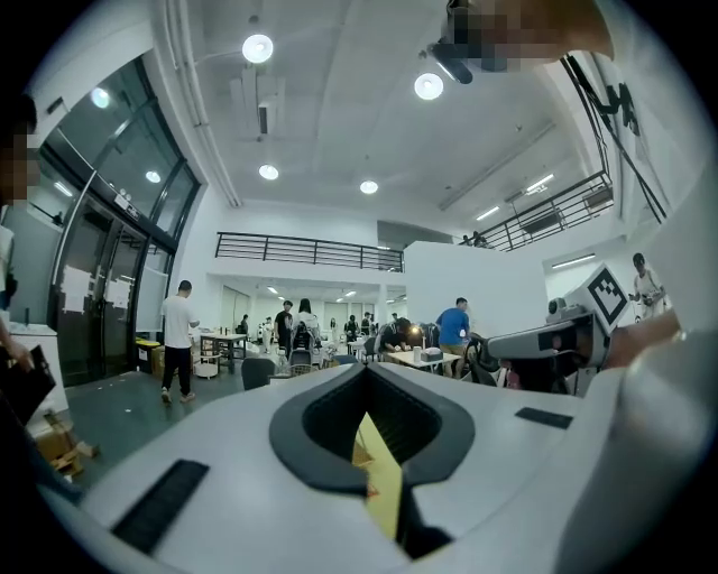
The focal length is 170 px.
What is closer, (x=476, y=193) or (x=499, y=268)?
(x=499, y=268)

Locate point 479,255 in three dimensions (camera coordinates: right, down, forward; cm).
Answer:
(247.1, -60.9, 309.2)

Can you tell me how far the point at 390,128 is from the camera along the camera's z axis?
3369 mm

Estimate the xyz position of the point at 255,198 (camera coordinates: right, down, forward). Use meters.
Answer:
(-3.385, -2.742, 4.596)

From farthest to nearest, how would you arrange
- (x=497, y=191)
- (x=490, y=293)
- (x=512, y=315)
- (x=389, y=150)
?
(x=497, y=191)
(x=389, y=150)
(x=490, y=293)
(x=512, y=315)

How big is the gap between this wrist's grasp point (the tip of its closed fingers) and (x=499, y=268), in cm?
369.8

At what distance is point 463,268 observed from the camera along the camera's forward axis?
3460 millimetres

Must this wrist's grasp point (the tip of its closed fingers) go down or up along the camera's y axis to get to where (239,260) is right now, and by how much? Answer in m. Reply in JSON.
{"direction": "up", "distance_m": 0.697}

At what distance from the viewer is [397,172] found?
4.650 meters

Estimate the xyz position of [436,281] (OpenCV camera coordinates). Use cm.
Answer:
(200.1, -6.0, 424.1)

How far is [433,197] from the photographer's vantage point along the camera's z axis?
18.475 ft

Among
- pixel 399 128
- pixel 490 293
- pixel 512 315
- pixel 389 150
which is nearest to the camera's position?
pixel 512 315

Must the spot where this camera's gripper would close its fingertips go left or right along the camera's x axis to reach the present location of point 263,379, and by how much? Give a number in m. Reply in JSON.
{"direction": "left", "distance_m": 1.009}

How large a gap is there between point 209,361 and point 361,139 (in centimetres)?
630.7

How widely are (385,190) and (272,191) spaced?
3704 mm

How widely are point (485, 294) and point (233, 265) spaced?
6043mm

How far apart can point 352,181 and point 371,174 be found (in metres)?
0.634

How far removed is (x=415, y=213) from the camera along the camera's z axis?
6337mm

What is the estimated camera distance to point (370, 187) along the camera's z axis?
4.485 m

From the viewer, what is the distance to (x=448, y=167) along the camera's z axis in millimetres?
4380

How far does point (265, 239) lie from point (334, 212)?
2444 mm

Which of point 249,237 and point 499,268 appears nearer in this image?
point 499,268

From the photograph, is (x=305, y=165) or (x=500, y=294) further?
(x=305, y=165)

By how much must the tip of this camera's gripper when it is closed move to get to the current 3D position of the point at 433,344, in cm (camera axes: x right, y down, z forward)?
(153.5, 123.5, 322.0)

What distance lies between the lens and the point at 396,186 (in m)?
5.176

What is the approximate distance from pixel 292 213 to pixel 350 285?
2982 mm

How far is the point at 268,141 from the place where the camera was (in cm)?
322.8
